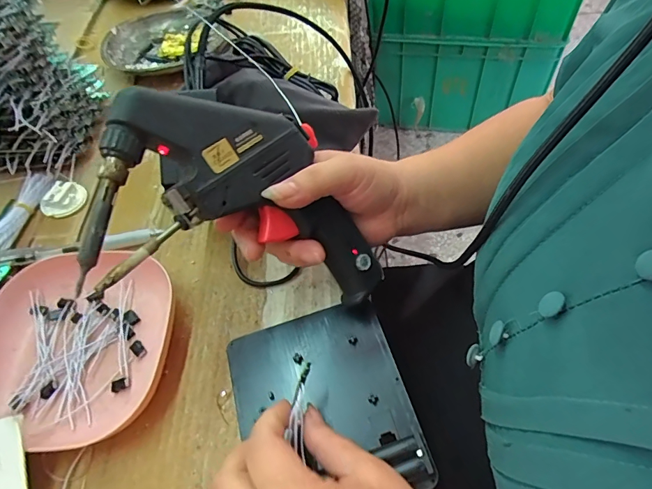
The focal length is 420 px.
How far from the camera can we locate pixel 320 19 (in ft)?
1.869

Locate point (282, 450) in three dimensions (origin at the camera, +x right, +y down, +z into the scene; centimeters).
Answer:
(-2.1, 10.1, 20.7)

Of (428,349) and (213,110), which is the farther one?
(428,349)

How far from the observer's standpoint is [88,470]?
0.281m

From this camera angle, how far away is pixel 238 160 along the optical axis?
0.248 meters

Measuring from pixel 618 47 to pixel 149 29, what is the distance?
570mm

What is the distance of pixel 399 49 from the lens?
131.5cm

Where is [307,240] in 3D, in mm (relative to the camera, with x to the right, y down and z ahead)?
(-11, -3, 277)

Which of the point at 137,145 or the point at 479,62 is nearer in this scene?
the point at 137,145

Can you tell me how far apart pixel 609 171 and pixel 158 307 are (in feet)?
1.007

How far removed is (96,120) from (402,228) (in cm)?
36.0

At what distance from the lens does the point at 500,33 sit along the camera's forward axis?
1.165 metres

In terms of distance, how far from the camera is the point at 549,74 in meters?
1.225

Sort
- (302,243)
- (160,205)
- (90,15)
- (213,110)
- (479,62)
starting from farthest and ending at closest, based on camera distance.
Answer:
(479,62), (90,15), (160,205), (302,243), (213,110)

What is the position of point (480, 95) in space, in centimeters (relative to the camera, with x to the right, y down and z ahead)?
(50.9, -48.9, 134.4)

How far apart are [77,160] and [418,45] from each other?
3.694ft

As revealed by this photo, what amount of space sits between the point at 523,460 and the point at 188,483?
20.8cm

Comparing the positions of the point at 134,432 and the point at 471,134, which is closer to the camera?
the point at 134,432

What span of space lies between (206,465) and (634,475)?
0.239 m

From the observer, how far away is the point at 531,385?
0.555 feet

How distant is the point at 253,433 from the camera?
0.230 metres

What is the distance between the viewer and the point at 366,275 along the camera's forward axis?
0.295 metres

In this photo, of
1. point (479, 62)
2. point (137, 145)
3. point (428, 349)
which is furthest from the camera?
point (479, 62)
